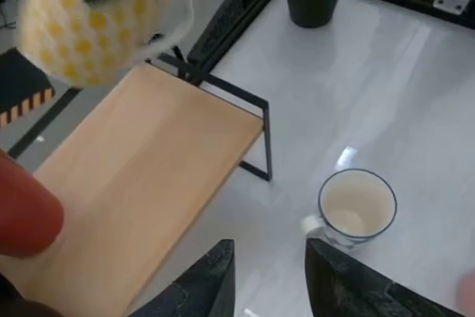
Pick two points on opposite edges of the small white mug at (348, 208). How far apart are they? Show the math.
Real span ≈ 8.1 cm
Endpoints: (320, 192), (385, 229)
Span in the image = √((385 − 320)² + (229 − 192)²) = 75 px
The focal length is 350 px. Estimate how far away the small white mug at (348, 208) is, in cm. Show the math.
Distance from the camera = focal length × real span / span in the image = 350 × 8.1 / 75 = 37.8 cm
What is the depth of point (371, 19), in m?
0.63
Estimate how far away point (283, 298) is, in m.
0.46
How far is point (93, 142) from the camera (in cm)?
40.4
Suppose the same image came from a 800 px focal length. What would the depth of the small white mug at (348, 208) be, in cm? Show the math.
Distance from the camera = focal length × real span / span in the image = 800 × 8.1 / 75 = 86.4 cm
